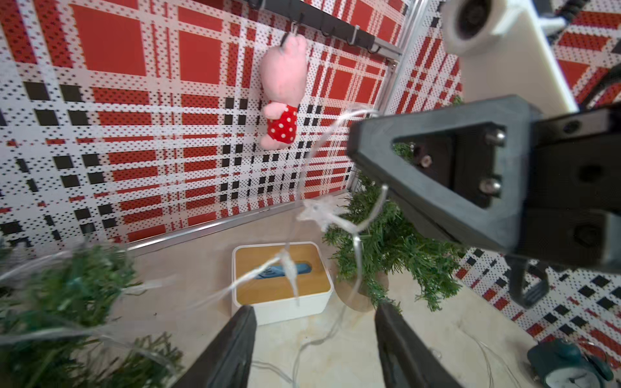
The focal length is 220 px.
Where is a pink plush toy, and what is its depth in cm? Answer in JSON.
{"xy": [283, 62], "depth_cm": 37.8}
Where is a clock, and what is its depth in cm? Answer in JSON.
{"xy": [566, 368], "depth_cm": 39.0}
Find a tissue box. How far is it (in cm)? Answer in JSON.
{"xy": [268, 294], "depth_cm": 36.8}
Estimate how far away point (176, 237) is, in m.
0.496
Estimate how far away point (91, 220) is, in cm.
41.1
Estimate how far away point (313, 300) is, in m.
0.396
